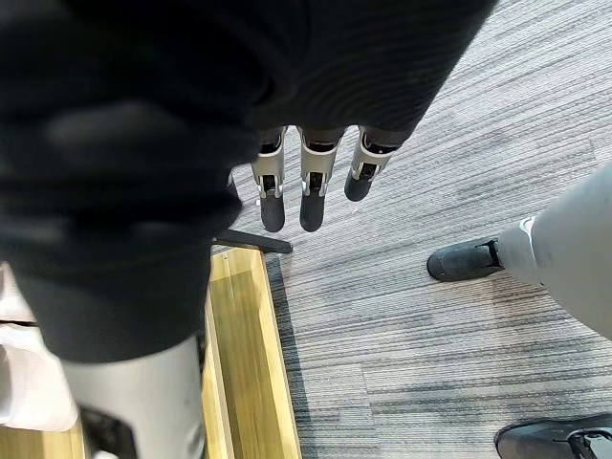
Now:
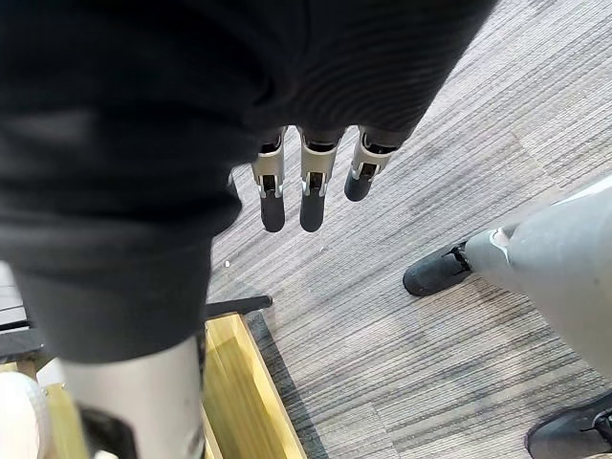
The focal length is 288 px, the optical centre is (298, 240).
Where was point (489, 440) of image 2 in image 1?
[461, 426]
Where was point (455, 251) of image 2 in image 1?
[491, 245]
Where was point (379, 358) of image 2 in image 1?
[380, 327]
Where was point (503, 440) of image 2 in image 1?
[475, 429]
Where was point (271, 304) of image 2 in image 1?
[290, 252]
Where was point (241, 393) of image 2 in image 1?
[244, 322]
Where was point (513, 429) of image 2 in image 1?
[488, 423]
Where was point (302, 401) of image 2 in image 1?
[296, 346]
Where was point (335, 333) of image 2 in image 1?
[344, 294]
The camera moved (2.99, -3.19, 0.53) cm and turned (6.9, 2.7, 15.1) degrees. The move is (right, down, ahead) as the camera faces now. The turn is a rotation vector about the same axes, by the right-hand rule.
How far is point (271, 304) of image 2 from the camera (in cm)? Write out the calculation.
In image 1: (290, 252)
Lens distortion: small
With the camera's turn undone = (290, 252) rotated by (-6.9, -2.7, -15.1) degrees = (284, 290)
Disparity in y = 290 − 304 = -14 px
Pixels from centre = 290 − 240 = 50 px
Depth = (focal length × move down − pixels from centre × move ahead) / disparity = (288 × (-3.19) − 50 × 0.53) / (-14) = (-918.72 − 26.5) / (-14) = -945.22 / (-14) = 67.5 cm
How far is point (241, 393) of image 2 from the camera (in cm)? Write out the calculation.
In image 1: (244, 322)
Lens distortion: small
With the camera's turn undone = (244, 322) rotated by (-6.9, -2.7, -15.1) degrees = (256, 375)
Disparity in y = 375 − 393 = -18 px
Pixels from centre = 375 − 240 = 135 px
Depth = (focal length × move down − pixels from centre × move ahead) / disparity = (288 × (-3.19) − 135 × 0.53) / (-18) = (-918.72 − 71.55) / (-18) = -990.27 / (-18) = 55.0 cm
